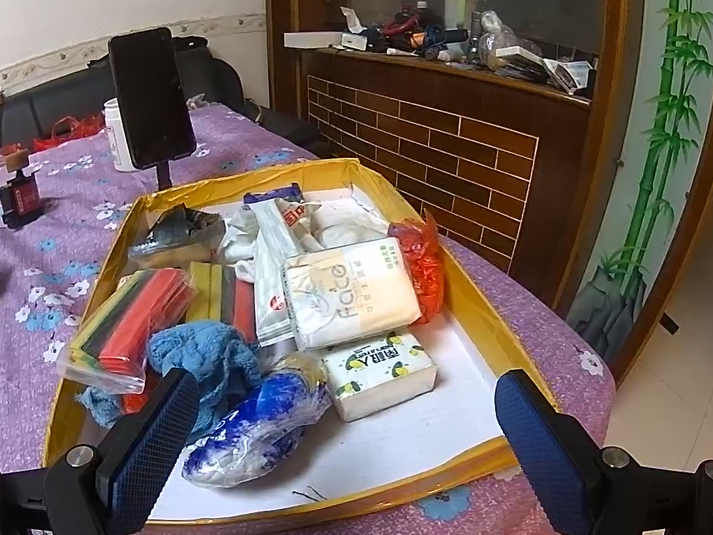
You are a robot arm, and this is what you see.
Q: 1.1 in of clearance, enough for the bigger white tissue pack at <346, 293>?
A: no
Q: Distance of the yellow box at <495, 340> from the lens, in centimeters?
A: 20.1 cm
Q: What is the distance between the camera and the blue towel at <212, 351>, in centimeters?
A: 17.0 cm
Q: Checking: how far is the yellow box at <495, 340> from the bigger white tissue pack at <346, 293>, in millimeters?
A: 84 mm
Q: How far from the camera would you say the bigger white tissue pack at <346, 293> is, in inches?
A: 8.0 in
